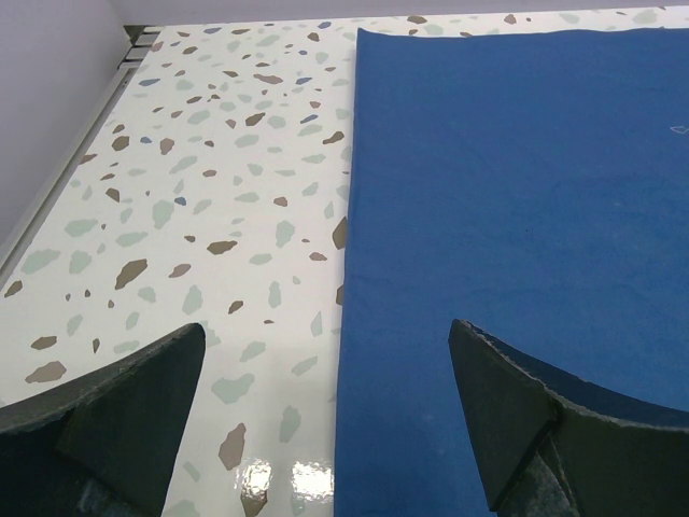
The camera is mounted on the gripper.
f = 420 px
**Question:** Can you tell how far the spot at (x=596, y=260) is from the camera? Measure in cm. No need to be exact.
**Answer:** 24 centimeters

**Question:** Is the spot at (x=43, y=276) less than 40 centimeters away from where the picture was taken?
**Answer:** Yes

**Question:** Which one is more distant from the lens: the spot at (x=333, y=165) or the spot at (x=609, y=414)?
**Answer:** The spot at (x=333, y=165)

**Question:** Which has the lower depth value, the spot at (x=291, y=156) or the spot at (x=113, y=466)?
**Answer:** The spot at (x=113, y=466)

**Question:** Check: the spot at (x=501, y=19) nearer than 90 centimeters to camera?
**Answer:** Yes

